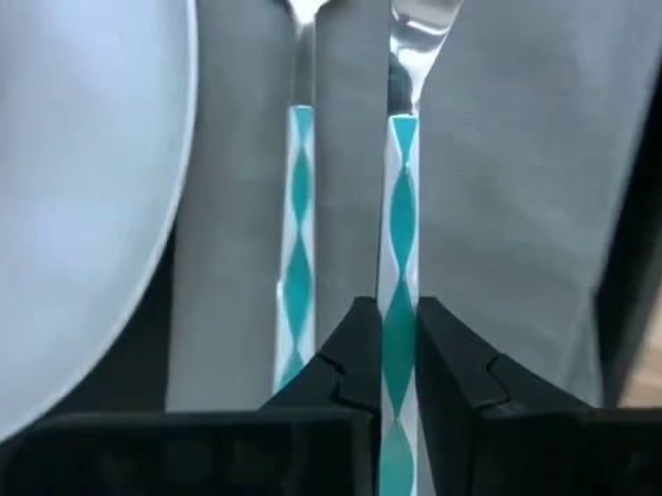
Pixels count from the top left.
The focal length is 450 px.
the point at (326, 314) camera range:
13.6 cm
range to the point at (430, 291):
12.9 cm
the point at (548, 110) z distance from camera:
11.9 cm
the point at (345, 380) depth (from camera):
6.6 cm
nearer item, the point at (128, 327) vs the point at (630, 95):
The point at (630, 95)
